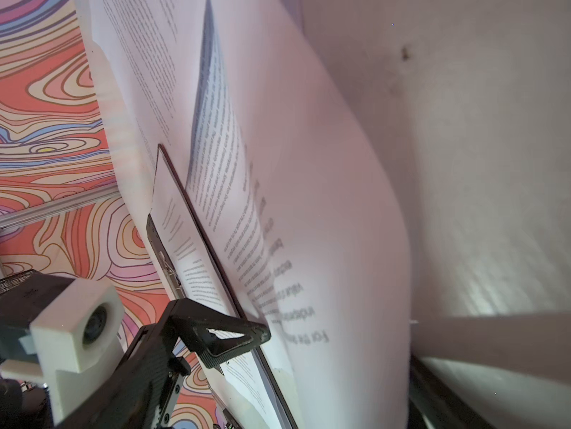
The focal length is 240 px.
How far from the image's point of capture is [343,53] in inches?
2.69

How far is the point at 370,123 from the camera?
71 mm

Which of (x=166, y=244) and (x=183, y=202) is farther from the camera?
(x=166, y=244)

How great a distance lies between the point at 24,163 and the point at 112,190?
279 millimetres

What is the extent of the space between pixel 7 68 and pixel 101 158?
336 millimetres

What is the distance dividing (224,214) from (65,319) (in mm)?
102

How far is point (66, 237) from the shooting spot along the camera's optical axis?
747 millimetres

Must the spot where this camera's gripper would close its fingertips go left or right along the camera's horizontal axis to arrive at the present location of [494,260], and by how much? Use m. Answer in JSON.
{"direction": "right", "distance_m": 0.058}

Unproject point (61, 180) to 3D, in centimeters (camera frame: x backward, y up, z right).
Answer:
(-67.6, 9.8, -67.8)

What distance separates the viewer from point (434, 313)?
0.08 metres

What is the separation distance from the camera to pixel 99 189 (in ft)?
2.66

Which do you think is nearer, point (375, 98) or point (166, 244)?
point (375, 98)

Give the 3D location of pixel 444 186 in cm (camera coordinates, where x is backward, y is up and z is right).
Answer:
(-6.3, 0.7, 4.0)

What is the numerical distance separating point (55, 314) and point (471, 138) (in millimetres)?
176

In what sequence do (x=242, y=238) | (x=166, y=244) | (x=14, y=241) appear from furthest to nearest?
(x=14, y=241) > (x=166, y=244) > (x=242, y=238)

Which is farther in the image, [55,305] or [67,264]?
[67,264]

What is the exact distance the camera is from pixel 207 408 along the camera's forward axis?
79.9 centimetres

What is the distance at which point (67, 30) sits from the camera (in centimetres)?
37.2

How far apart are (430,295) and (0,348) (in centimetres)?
19.8

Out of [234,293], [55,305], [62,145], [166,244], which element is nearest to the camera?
[55,305]

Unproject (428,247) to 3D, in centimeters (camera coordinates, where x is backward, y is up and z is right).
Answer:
(-7.2, -0.9, 4.1)

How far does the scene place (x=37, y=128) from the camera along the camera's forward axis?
1.619 feet

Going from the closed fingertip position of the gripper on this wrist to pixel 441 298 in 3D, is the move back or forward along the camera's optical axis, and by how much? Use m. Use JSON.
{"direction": "back", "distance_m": 0.019}

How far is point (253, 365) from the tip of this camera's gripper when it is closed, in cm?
19.2

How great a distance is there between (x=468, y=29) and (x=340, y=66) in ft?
0.10

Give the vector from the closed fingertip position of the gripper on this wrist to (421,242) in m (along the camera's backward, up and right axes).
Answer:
(0.021, 0.043, 0.047)

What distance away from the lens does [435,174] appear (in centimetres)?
6.3
